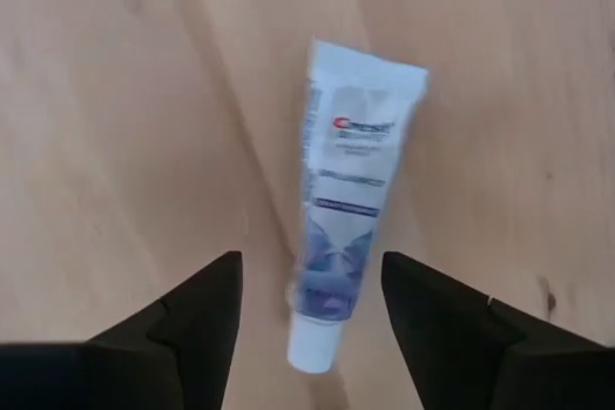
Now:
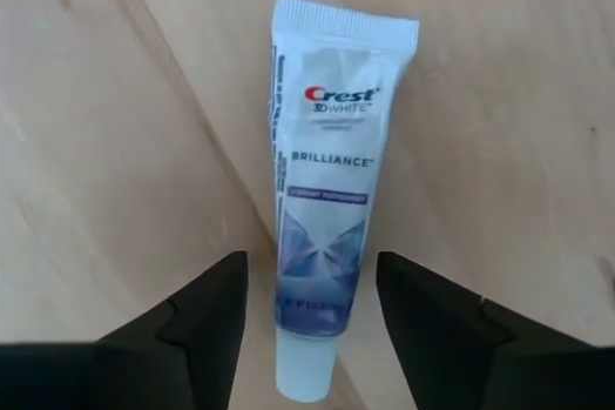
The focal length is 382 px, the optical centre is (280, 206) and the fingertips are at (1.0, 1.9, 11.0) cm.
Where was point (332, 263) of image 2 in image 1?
[346, 262]
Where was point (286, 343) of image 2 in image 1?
[300, 324]
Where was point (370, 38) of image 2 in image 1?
[389, 81]
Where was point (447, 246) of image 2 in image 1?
[429, 253]
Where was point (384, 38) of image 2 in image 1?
[400, 82]
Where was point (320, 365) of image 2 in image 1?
[325, 344]
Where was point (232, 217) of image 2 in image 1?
[253, 213]
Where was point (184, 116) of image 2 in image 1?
[224, 118]
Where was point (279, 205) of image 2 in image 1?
[305, 212]
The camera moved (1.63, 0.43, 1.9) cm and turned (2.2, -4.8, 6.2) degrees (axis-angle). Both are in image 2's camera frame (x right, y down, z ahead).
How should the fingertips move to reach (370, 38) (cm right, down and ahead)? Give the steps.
Same point in image 1: (389, 81)
Lens distortion: small
With the camera's turn undone = (389, 81) rotated by (-2.2, 4.8, -6.2) degrees = (409, 81)
Disparity in y = 81 − 38 = 43 px
Pixels from centre = 81 − 206 = -125 px
Depth = (focal length × move down − pixels from centre × move ahead) ÷ disparity = (382 × 0.43 − (-125) × 1.9) ÷ 43 = (164.26 − (-237.5)) ÷ 43 = 401.76 ÷ 43 = 9.3 cm
Right of the camera = (x − centre x) × depth ÷ focal length = (370 − 280) × 9.3 ÷ 382 = 2.2 cm
Down from the camera = (y − centre y) × depth ÷ focal length = (38 − 206) × 9.3 ÷ 382 = -4.1 cm
Offset = (right, down, depth) − fingertips = (2.2, -4.1, 9.3) − (1.0, 1.9, 11.0) = (1.2, -6.0, -1.7) cm
Between the fingers? no
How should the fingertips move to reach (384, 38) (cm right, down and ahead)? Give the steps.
Same point in image 1: (400, 82)
Lens distortion: small
With the camera's turn undone = (400, 82) rotated by (-2.2, 4.8, -6.2) degrees = (421, 81)
Disparity in y = 81 − 38 = 43 px
Pixels from centre = 81 − 206 = -125 px
Depth = (focal length × move down − pixels from centre × move ahead) ÷ disparity = (382 × 0.43 − (-125) × 1.9) ÷ 43 = (164.26 − (-237.5)) ÷ 43 = 401.76 ÷ 43 = 9.3 cm
Right of the camera = (x − centre x) × depth ÷ focal length = (384 − 280) × 9.3 ÷ 382 = 2.5 cm
Down from the camera = (y − centre y) × depth ÷ focal length = (38 − 206) × 9.3 ÷ 382 = -4.1 cm
Offset = (right, down, depth) − fingertips = (2.5, -4.1, 9.3) − (1.0, 1.9, 11.0) = (1.5, -6.0, -1.7) cm
Between the fingers? no
